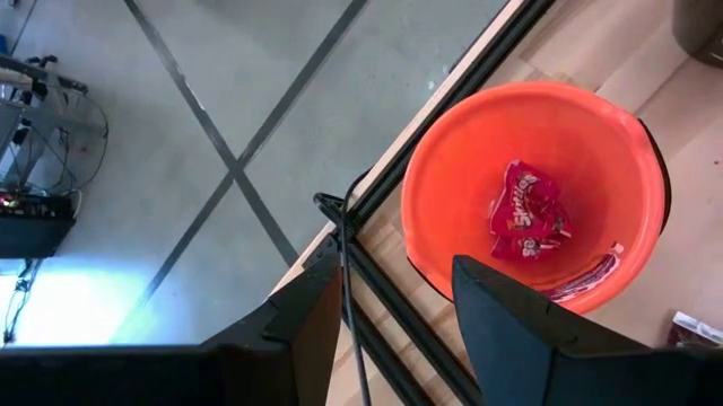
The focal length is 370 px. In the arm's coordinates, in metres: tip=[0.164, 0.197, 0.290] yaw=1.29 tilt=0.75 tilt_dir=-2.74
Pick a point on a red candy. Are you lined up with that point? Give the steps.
Red candy: pixel (530, 214)
Where the gripper would land if lowered straight down: (529, 278)
Offset right in the image ~ 0.010 m
Offset up in the image ~ 0.056 m
Image right, in the arm's axes = (cos(yaw), sin(yaw)) = (cos(1.29), sin(1.29)) = (0.277, 0.961)
Image up, in the arm's axes = (-sin(yaw), cos(yaw)) = (-0.961, 0.277)
Move = offset right * image right + offset up * image up = 0.010 * (0.277, 0.961) + 0.056 * (-0.961, 0.277) = (-0.051, 0.025) m
Goal = tip + move = (0.164, 0.197) + (-0.051, 0.025) = (0.113, 0.222) m
Length of the move = sqrt((-0.051)**2 + 0.025**2) = 0.057 m
Lined up (within 0.02 m)? 0.057 >= 0.02, so no
